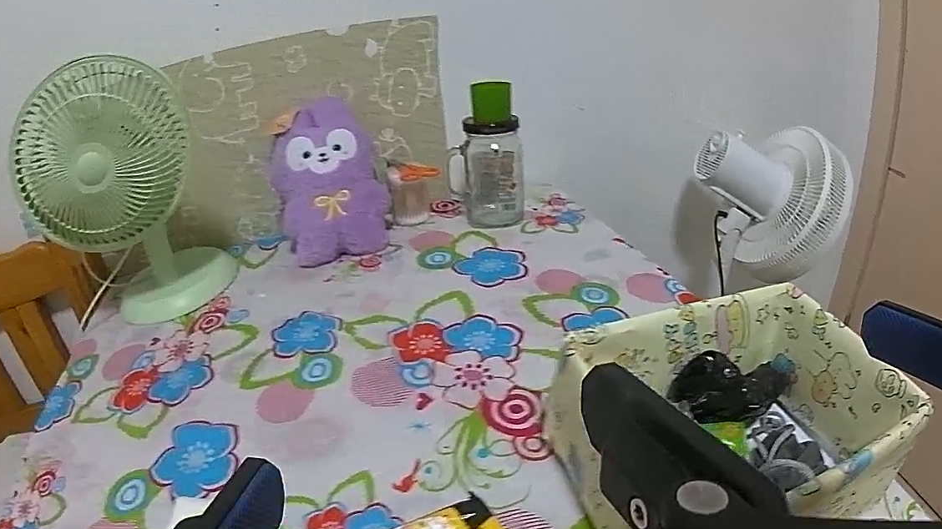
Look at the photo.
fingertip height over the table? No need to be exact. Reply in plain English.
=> The drop is 17 cm.
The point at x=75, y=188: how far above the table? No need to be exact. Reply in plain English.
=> Its height is 19 cm.
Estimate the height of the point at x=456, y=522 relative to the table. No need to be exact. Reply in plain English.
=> It's 2 cm up.
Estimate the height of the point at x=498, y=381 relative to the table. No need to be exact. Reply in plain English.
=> It's 0 cm up.
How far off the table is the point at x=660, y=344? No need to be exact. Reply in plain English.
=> It's 8 cm up.
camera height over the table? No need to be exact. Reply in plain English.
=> The camera is at 27 cm.
